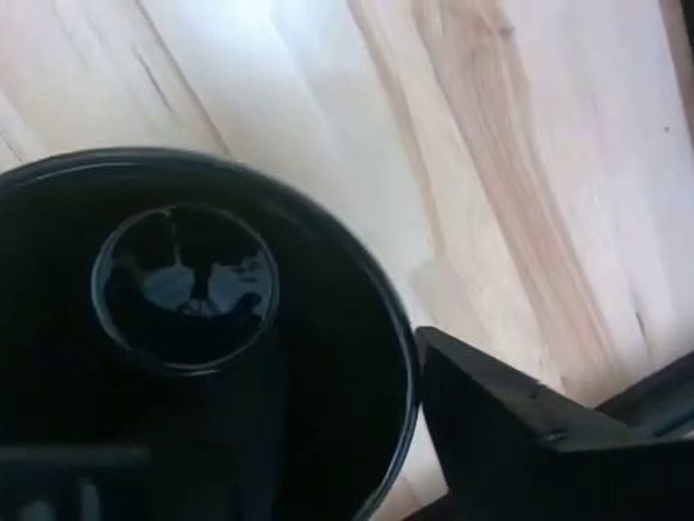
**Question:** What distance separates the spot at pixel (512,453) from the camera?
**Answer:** 2.6 inches

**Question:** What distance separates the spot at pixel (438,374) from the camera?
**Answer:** 3.5 inches

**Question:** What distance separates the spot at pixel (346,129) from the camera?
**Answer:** 6.9 inches

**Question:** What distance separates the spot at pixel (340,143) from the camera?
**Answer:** 6.9 inches

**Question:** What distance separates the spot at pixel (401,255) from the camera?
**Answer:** 7.6 inches

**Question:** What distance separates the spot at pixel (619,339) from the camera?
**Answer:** 9.2 inches

